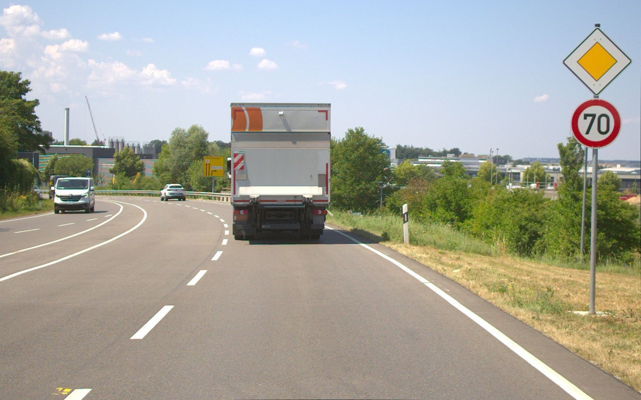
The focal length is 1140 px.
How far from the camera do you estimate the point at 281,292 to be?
51.0 ft

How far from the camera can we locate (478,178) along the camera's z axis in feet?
227

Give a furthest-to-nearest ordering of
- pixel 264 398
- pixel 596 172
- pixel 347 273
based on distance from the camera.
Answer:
pixel 596 172 > pixel 347 273 > pixel 264 398

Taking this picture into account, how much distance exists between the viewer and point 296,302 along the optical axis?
47.0ft

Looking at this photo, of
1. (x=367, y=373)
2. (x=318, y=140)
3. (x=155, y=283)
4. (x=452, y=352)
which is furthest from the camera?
(x=318, y=140)

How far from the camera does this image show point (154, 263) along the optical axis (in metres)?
20.9

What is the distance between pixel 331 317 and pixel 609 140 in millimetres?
3968

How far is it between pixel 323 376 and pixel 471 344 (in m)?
2.19

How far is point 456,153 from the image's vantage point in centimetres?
7411

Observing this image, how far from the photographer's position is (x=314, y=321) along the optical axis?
12205mm

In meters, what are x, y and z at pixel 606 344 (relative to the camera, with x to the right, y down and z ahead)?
(2.70, 1.38, 10.70)

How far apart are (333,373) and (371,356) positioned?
1.03 metres

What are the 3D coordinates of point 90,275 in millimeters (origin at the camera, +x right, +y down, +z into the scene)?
(-3710, 1292, 18605)

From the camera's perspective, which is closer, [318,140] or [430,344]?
[430,344]

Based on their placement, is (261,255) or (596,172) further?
(596,172)

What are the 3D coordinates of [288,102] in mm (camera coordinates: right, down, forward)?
(-749, -2320, 28497)

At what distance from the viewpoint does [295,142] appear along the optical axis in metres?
28.5

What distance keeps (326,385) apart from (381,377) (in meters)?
0.58

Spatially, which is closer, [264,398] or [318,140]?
[264,398]

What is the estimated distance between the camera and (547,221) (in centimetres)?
5592

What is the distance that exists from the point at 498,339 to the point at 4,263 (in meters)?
13.0

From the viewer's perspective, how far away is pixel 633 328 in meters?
12.1

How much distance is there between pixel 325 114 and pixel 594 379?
66.9 ft
